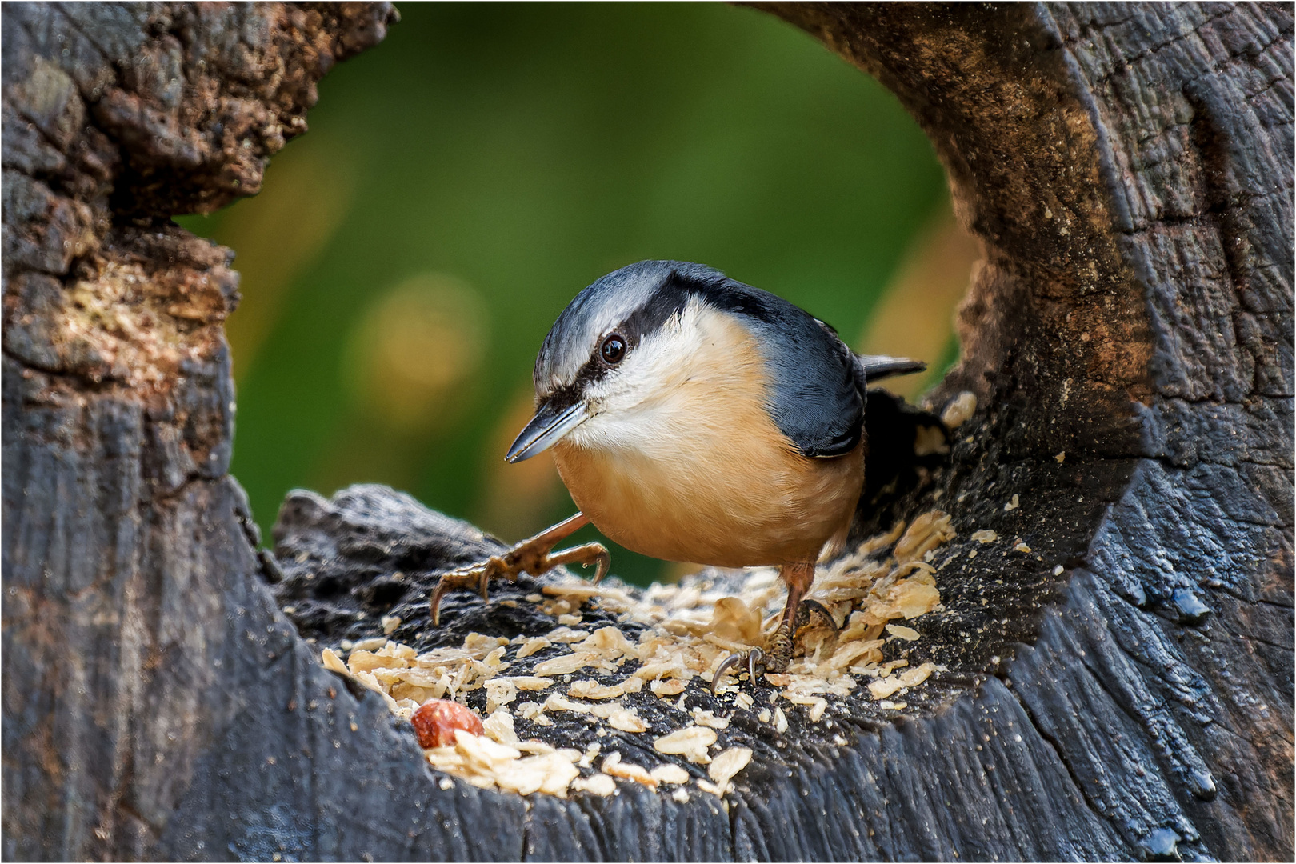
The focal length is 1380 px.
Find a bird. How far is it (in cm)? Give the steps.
Location: (698, 435)
Opposite edges: (532, 420), (866, 447)
Size in pixels = √((866 − 532)² + (447 − 420)²) = 335 px
True size ≈ 4.8 cm
Distance = focal length × true size ÷ size in pixels = 1380 × 4.8 ÷ 335 = 19.8 cm
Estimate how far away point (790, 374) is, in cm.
20.7
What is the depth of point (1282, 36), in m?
0.170
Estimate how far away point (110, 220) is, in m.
0.140
